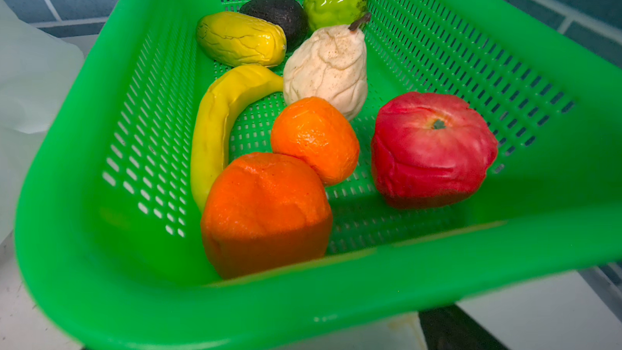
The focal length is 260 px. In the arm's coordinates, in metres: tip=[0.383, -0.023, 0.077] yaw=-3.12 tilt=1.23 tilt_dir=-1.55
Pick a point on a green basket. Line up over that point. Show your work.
Green basket: at (429, 303)
Going straight down, the gripper lands at: (281, 300)
Error right in the image ≈ 0.041 m
Error up in the image ≈ -0.009 m
Image right, in the arm's axes = (cos(yaw), sin(yaw)) = (cos(-3.12), sin(-3.12)) = (-1.000, -0.022)
Image up, in the arm's axes = (-sin(yaw), cos(yaw)) = (0.022, -1.000)
Move = error right * image right + error up * image up = 0.041 * (-1.000, -0.022) + (-0.009) * (0.022, -1.000) = (-0.041, 0.008) m
Target = tip + move = (0.383, -0.023) + (-0.041, 0.008) = (0.342, -0.015) m
Length of the move = sqrt((-0.041)^2 + 0.008^2) = 0.042 m
Lined up to begin with (within 0.02 m)? 0.042 >= 0.02, so no
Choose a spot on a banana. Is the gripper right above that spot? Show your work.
Banana: at (216, 117)
Going straight down, the gripper lands at: (281, 300)
Error right in the image ≈ -0.048 m
Error up in the image ≈ 0.125 m
Image right, in the arm's axes = (cos(yaw), sin(yaw)) = (cos(-3.12), sin(-3.12)) = (-1.000, -0.022)
Image up, in the arm's axes = (-sin(yaw), cos(yaw)) = (0.022, -1.000)
Move = error right * image right + error up * image up = -0.048 * (-1.000, -0.022) + 0.125 * (0.022, -1.000) = (0.051, -0.124) m
Target = tip + move = (0.383, -0.023) + (0.051, -0.124) = (0.434, -0.147) m
Length of the move = sqrt(0.051^2 + (-0.124)^2) = 0.134 m
Lined up (within 0.02 m)? 0.134 >= 0.02, so no
